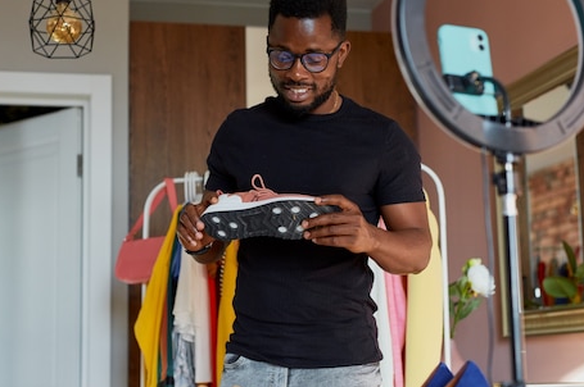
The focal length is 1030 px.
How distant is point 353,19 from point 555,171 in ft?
7.11

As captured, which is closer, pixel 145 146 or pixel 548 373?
pixel 548 373

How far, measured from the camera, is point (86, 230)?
14.2 ft

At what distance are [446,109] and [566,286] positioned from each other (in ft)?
8.07

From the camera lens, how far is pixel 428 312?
3056mm

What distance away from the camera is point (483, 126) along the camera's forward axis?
100 cm

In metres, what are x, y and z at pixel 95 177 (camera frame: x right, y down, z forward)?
(-0.83, -0.07, 4.30)

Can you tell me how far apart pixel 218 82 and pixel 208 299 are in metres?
1.53

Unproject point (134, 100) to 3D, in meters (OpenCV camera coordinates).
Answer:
(-0.69, -0.40, 4.44)

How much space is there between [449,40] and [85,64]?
3457 mm

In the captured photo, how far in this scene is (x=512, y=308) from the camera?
0.99 metres

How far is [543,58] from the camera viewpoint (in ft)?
11.8

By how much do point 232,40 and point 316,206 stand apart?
3.18 metres

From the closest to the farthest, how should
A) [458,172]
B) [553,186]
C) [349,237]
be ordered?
[349,237] → [553,186] → [458,172]

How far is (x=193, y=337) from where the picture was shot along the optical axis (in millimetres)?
3253

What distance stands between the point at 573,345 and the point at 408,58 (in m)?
2.54

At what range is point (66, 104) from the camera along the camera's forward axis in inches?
174

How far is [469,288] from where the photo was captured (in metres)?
3.42

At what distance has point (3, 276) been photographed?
4.93 meters

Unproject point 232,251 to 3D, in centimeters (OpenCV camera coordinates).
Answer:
(-18, 18, 316)

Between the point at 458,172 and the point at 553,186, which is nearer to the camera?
the point at 553,186

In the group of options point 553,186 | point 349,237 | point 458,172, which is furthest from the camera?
point 458,172

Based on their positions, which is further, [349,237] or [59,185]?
[59,185]
